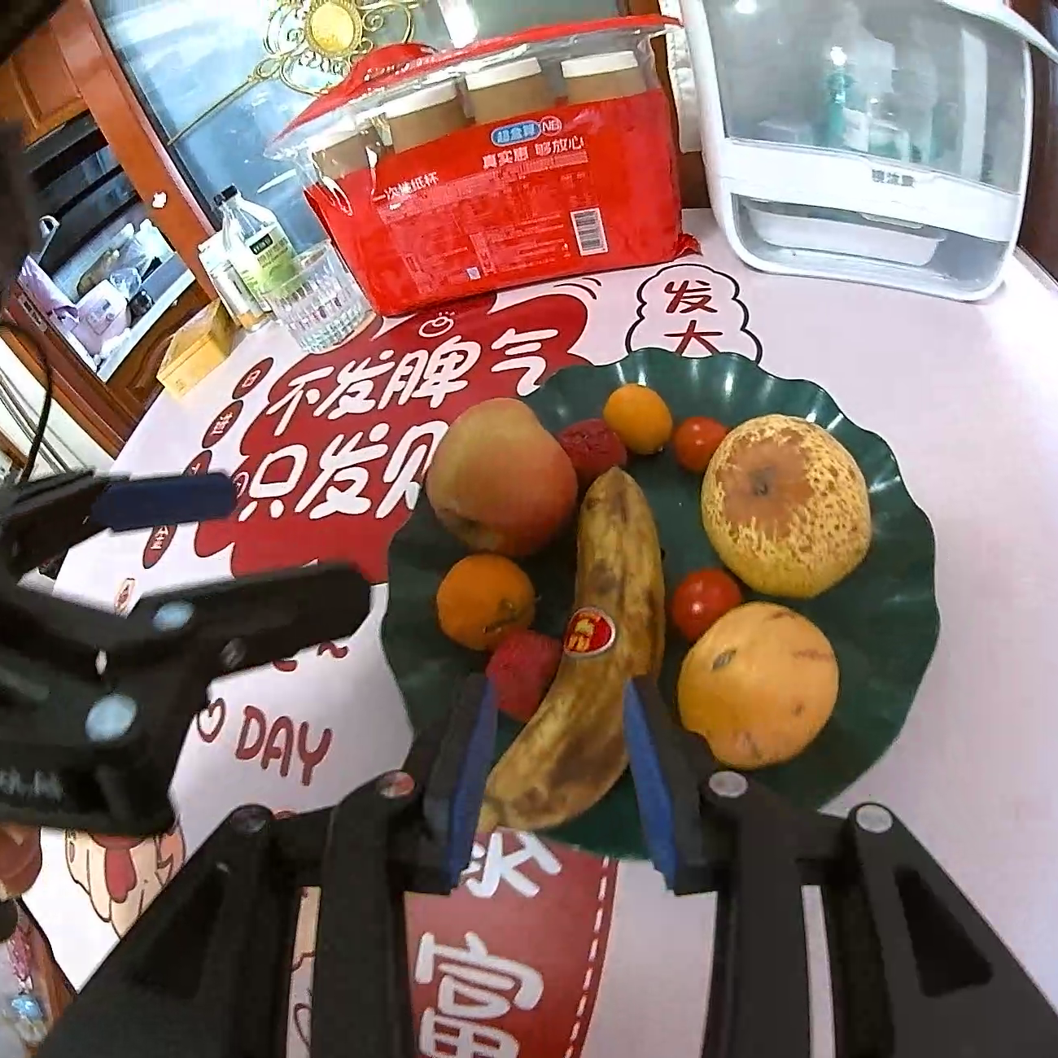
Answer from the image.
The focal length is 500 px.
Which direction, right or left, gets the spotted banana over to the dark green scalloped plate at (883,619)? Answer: right
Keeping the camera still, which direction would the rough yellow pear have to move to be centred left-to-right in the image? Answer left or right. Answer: left
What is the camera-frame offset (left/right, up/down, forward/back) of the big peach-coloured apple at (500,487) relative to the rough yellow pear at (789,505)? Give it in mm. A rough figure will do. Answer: left by 101 mm, then up by 9 mm, then forward by 32 mm
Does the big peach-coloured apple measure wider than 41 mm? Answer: yep
